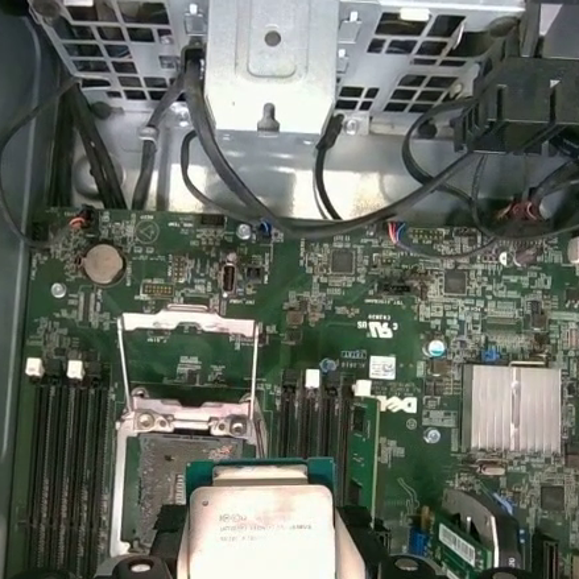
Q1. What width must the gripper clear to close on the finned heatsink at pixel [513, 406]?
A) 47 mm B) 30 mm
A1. A)

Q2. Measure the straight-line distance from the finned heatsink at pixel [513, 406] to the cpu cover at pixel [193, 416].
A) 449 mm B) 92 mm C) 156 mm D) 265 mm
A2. C)

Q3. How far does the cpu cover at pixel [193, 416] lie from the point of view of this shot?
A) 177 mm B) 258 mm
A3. B)

